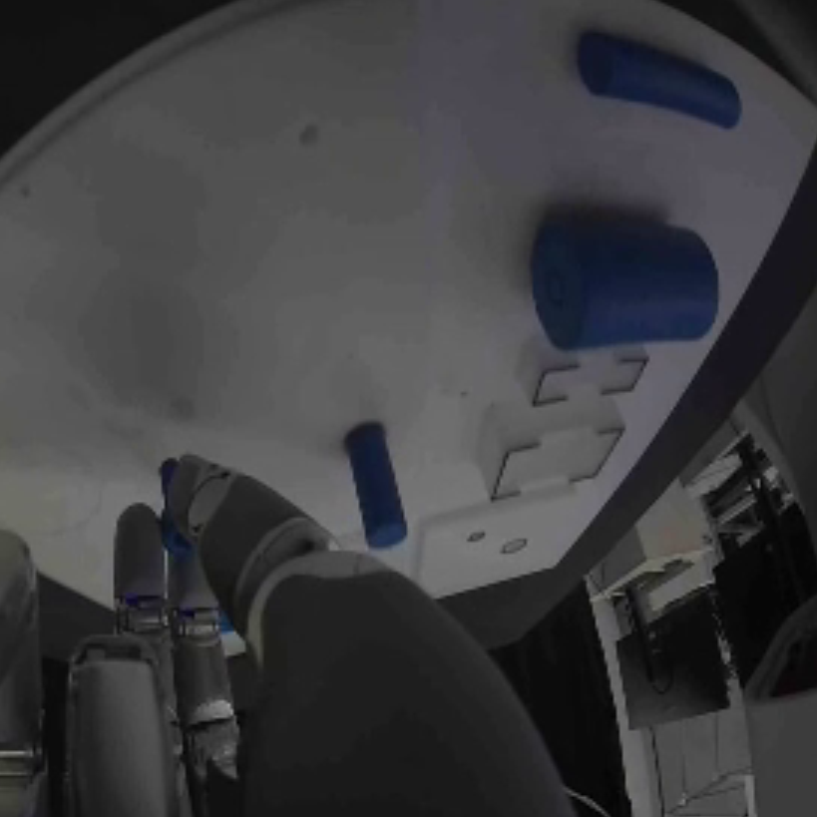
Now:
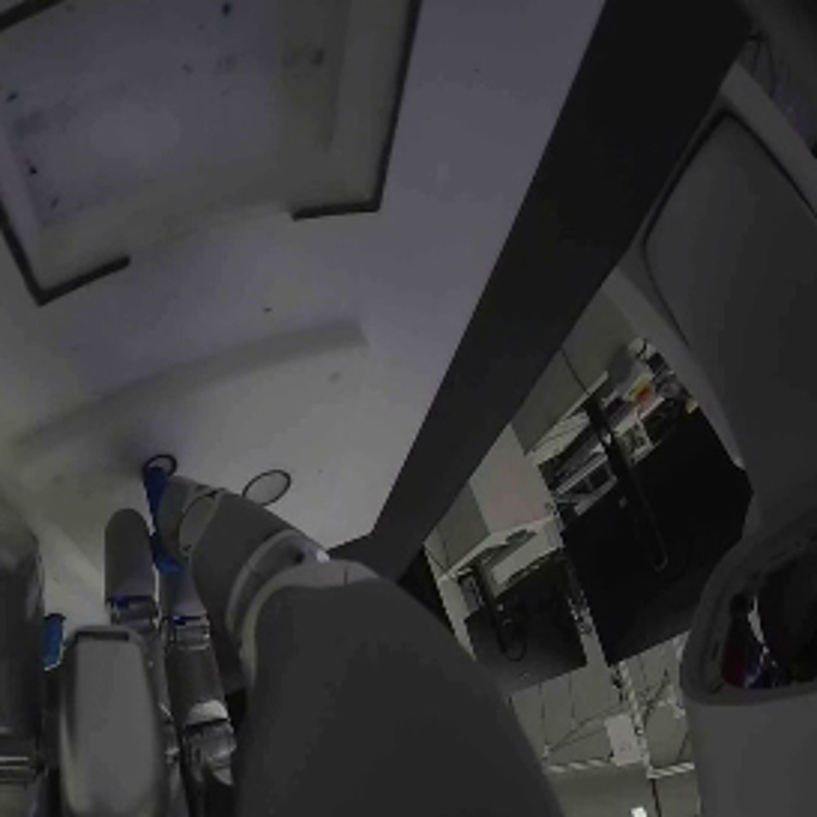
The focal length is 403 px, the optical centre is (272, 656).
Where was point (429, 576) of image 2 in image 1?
[585, 594]
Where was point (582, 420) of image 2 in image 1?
[735, 461]
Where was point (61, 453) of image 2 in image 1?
[445, 526]
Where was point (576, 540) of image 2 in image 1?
[726, 577]
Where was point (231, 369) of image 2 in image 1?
[521, 503]
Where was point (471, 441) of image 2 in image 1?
[625, 518]
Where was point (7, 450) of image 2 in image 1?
[424, 520]
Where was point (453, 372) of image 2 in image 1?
[616, 491]
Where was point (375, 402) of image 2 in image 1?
[574, 508]
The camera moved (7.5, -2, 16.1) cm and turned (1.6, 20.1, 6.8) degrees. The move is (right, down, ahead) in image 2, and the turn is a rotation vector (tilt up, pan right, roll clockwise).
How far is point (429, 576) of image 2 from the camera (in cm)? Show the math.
In image 1: (585, 594)
Lens distortion: too large to triangulate
Estimated depth ≈ 142.2 cm
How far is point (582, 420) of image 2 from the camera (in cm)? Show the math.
In image 1: (735, 461)
Lens distortion: too large to triangulate
Estimated depth ≈ 79.2 cm
